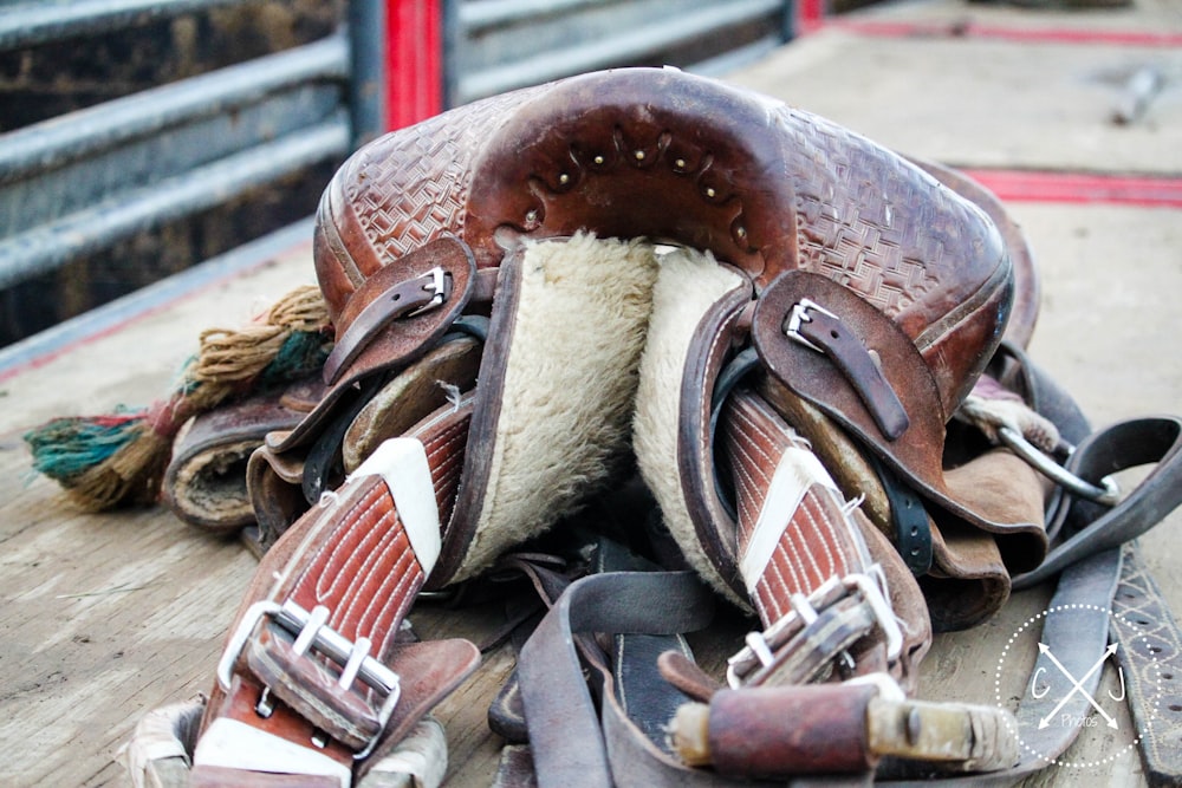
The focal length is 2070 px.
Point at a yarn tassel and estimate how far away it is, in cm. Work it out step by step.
Position in the image: (201, 388)
Edge pixels: (59, 482), (326, 310)
Apparent size = sqrt((326 - 59)^2 + (482 - 310)^2) = 318 px
True size: about 19.6 cm
Depth = focal length * true size / apparent size = 2070 * 19.6 / 318 = 127.6 cm
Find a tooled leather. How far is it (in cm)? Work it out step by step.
Position in the image: (681, 183)
Edge pixels: (355, 155), (1002, 245)
Apparent size = sqrt((1002 - 355)^2 + (245 - 155)^2) = 653 px
True size: about 35.6 cm
Depth = focal length * true size / apparent size = 2070 * 35.6 / 653 = 112.9 cm
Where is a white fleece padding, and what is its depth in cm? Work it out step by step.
Position in the image: (666, 382)
Edge pixels: (680, 249), (689, 564)
Apparent size = sqrt((689 - 680)^2 + (564 - 249)^2) = 315 px
True size: about 17.0 cm
Depth = focal length * true size / apparent size = 2070 * 17.0 / 315 = 111.7 cm
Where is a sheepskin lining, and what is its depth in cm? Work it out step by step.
Position in the image: (596, 386)
Edge pixels: (472, 574), (642, 245)
Apparent size = sqrt((642 - 472)^2 + (574 - 245)^2) = 370 px
True size: about 20.2 cm
Depth = focal length * true size / apparent size = 2070 * 20.2 / 370 = 113.0 cm
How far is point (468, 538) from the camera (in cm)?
108.8
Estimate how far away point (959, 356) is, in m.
1.122
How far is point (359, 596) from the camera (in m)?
1.011
